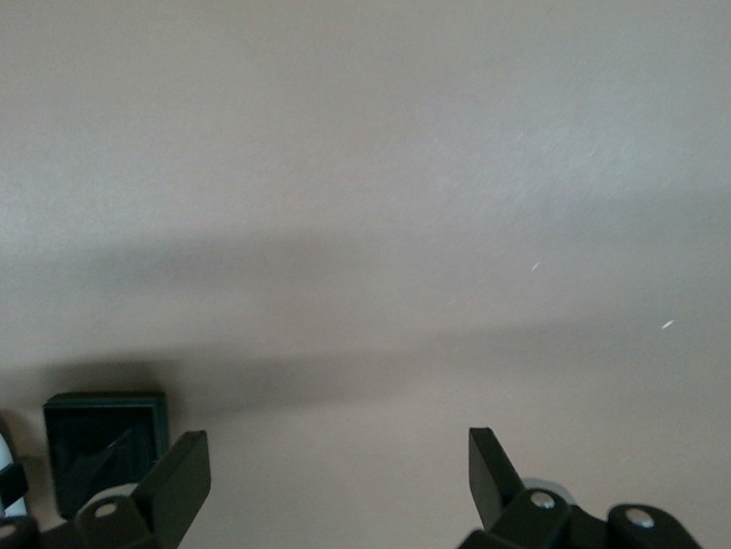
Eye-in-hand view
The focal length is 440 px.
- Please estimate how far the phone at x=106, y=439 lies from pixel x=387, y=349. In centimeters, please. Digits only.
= 18.9
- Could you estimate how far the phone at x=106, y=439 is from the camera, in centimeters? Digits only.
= 28.0
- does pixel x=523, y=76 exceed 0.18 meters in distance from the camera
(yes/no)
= Yes
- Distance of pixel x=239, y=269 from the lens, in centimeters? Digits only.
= 28.1
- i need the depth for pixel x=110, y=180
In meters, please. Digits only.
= 0.272
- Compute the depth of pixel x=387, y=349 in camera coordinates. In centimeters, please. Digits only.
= 29.0
